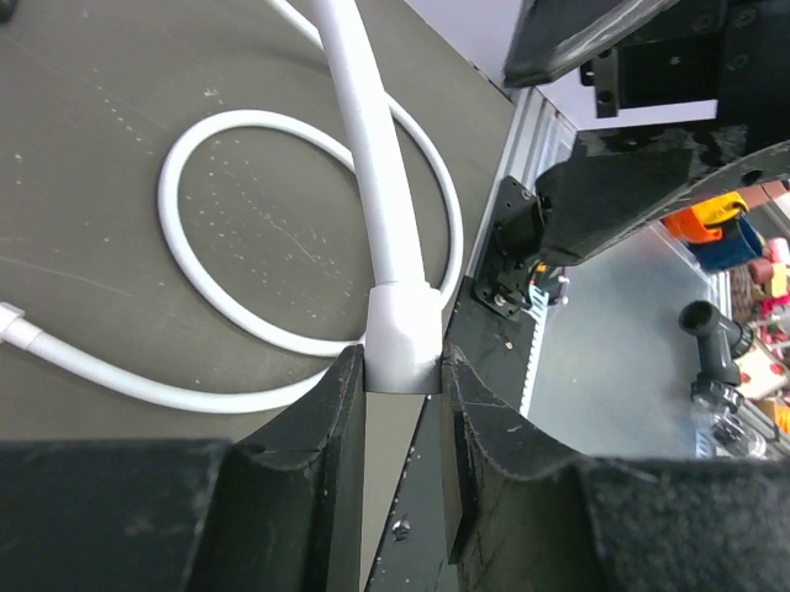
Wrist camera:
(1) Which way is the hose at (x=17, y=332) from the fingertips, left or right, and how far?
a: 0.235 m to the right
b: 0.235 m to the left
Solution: b
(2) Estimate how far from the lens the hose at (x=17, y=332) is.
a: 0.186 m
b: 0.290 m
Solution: b
